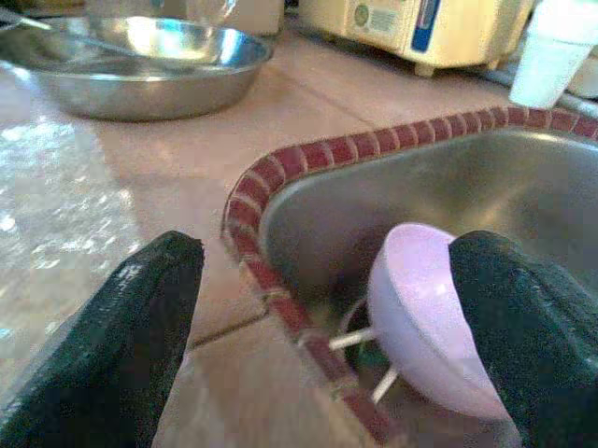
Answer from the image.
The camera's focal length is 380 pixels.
Tell me the distance between the camera and the spot at (512, 74). I need it in inches.
15 inches.

Please determine how far apart the spot at (512, 74) and the spot at (191, 180) are. I need it in inches.
14 inches.

What's the distance between the spot at (214, 377) and the spot at (108, 191), in inches?
4 inches.

What's the depth of the spot at (343, 429) in this frame, in inches?
4 inches.

Which of the spot at (198, 163) or the spot at (572, 185) is the shorter distance from the camera?
The spot at (198, 163).

